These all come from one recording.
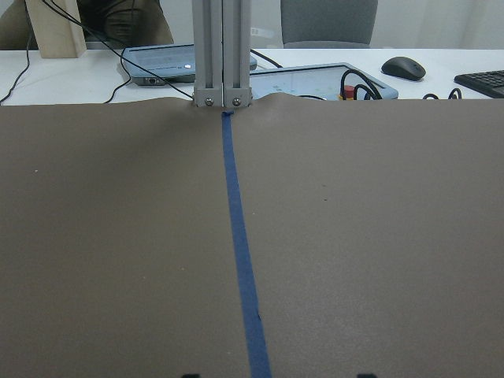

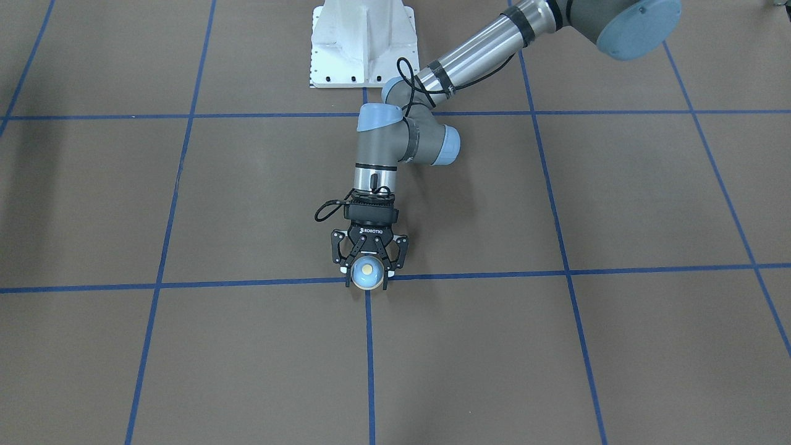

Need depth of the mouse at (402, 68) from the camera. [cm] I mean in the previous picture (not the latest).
82.6 centimetres
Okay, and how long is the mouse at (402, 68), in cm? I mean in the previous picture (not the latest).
9.2 centimetres
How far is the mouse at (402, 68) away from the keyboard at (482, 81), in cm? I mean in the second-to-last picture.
16.7 centimetres
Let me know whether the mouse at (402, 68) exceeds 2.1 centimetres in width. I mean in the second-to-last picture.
yes
